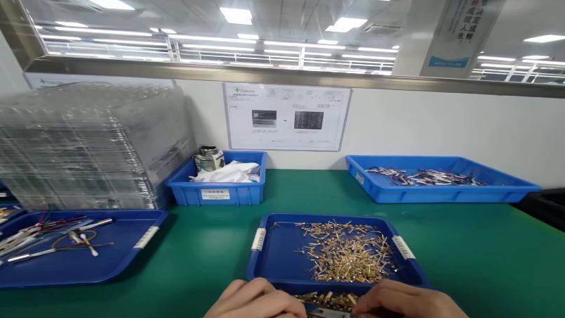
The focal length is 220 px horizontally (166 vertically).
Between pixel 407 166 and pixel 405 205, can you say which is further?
pixel 407 166

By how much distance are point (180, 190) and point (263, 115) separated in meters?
0.317

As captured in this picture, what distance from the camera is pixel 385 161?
26.65 inches

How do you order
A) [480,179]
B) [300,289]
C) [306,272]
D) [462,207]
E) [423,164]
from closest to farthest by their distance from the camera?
[300,289] < [306,272] < [462,207] < [480,179] < [423,164]

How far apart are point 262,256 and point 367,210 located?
0.248 meters

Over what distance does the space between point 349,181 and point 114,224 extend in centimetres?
51.7

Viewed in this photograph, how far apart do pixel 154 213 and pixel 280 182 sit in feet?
0.962

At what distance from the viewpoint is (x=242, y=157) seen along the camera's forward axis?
24.73 inches

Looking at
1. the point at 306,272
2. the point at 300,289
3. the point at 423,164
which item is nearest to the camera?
the point at 300,289

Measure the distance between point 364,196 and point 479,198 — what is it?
0.807 ft

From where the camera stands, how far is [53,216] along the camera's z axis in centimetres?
37.0

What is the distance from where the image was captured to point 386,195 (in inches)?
17.82

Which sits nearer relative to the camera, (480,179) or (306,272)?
(306,272)

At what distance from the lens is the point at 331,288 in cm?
23.0

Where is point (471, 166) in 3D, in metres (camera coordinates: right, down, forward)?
(0.554, 0.029, 0.622)

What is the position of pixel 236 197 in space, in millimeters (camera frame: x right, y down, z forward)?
(-89, 99, 432)

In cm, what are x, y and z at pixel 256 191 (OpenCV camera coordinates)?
(-5.1, 8.5, 42.9)

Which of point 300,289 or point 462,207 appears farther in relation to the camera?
point 462,207

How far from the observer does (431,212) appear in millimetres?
429

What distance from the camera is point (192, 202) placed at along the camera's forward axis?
43.3cm

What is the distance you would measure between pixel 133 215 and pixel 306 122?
1.519 ft

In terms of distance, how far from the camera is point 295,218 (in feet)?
1.289

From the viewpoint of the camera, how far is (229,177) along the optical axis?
46.6 cm
